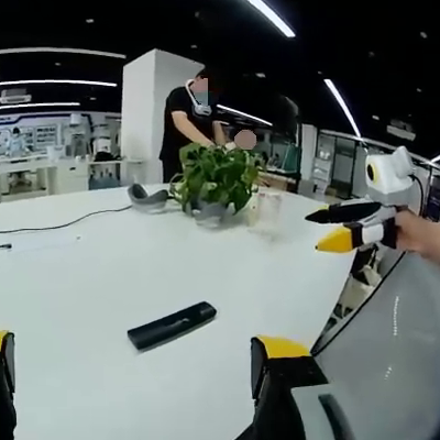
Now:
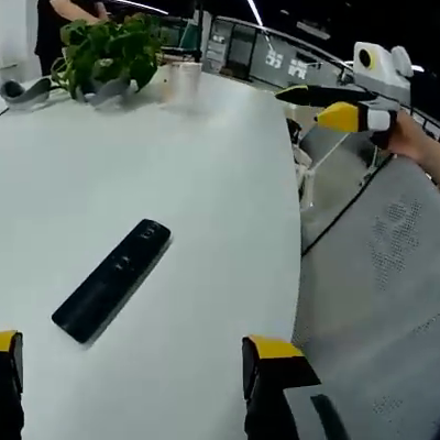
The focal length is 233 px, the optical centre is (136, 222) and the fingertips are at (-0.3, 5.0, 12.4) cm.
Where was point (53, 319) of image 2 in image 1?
[128, 333]
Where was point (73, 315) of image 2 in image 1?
[140, 335]
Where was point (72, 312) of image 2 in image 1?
[140, 333]
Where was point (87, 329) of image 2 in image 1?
[144, 344]
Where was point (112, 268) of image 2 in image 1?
[174, 320]
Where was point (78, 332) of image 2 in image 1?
[138, 344]
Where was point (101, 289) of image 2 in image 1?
[162, 328]
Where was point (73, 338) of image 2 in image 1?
[134, 346]
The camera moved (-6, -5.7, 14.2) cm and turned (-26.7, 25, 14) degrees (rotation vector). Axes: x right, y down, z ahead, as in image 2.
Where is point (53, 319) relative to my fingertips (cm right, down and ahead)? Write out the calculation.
Same point in image 1: (128, 333)
Lens distortion: large, but it mostly cancels out here
Corrected for the turn = (128, 333) rotated by (26.7, -25, -14) degrees = (39, 232)
Shift in y = 232 - 319 = -87 px
Pixels from centre = 232 - 222 = 10 px
Depth = (focal length × move down - pixels from centre × move ahead) / shift = (233 × (-5.7) - 10 × 14.2) / (-87) = (-1328.1 - 142) / (-87) = -1470.1 / (-87) = 16.9 cm
Right of the camera ≈ -6.8 cm
Down from the camera ≈ 7.9 cm
Offset = (right, down, depth) - fingertips = (-6.8, 7.9, 16.9) - (-0.3, 5.0, 12.4) = (-6.5, 2.9, 4.5) cm
Would closing now pinch that exact spot? no
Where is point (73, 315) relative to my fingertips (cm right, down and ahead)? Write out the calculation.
Same point in image 1: (140, 335)
Lens distortion: too large to triangulate
Depth by eye ≈ 18.2 cm
Right of the camera ≈ -5.4 cm
Down from the camera ≈ 7.9 cm
Offset = (right, down, depth) - fingertips = (-5.4, 7.9, 18.2) - (-0.3, 5.0, 12.4) = (-5.1, 2.9, 5.8) cm
Would closing now pinch that exact spot? no
